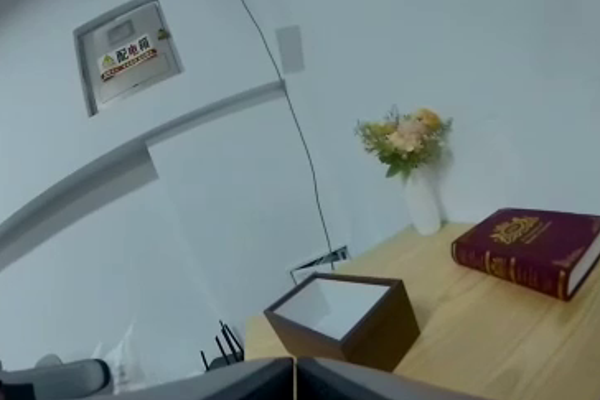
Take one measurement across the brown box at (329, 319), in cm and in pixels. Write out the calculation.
Actual size ≈ 22.2 cm
Opposite edges: (265, 315), (417, 326)
Apparent size = sqrt((417 - 265)^2 + (326 - 315)^2) = 152 px
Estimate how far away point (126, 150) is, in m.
0.94
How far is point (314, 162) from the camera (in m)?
1.07
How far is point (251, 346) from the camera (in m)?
0.50
